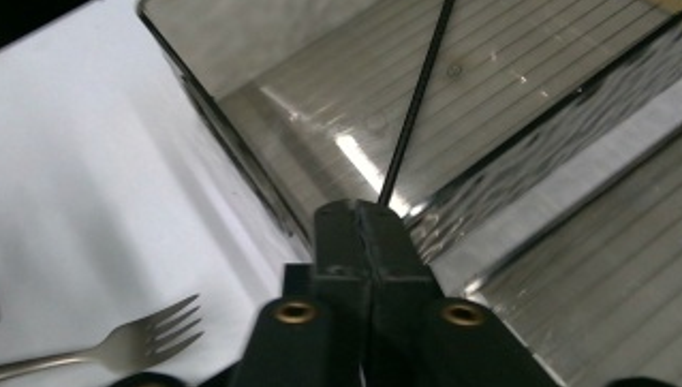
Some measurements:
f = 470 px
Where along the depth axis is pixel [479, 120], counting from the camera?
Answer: 0.245 metres or so.
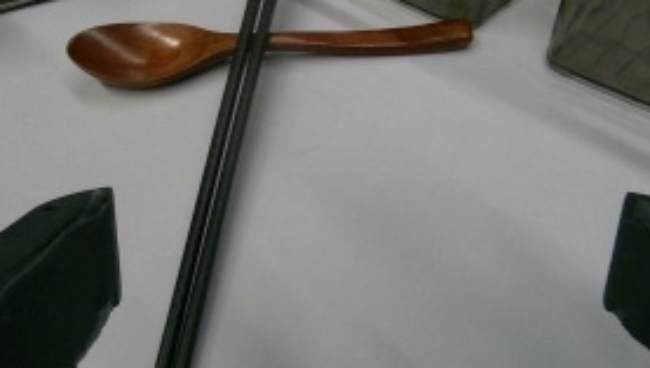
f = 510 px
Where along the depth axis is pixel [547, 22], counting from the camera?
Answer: 0.233 metres or so.
